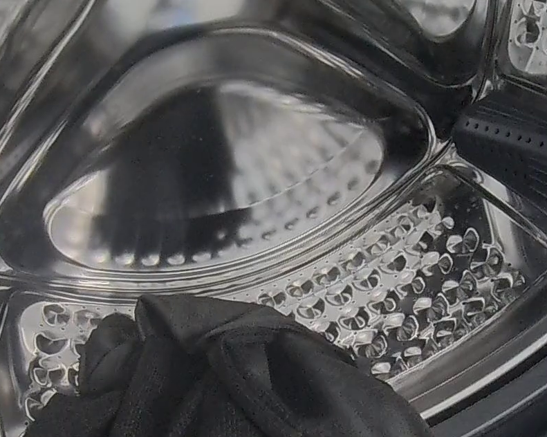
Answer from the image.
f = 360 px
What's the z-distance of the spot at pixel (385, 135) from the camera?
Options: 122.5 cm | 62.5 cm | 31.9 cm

31.9 cm

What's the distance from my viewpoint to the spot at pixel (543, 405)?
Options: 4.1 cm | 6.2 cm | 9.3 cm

9.3 cm

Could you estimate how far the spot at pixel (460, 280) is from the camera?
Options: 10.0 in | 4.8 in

10.0 in

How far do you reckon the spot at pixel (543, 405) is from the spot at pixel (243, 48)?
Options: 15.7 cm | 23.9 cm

23.9 cm

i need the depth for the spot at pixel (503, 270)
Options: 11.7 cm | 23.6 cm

23.6 cm

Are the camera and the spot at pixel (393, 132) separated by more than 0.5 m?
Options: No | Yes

No

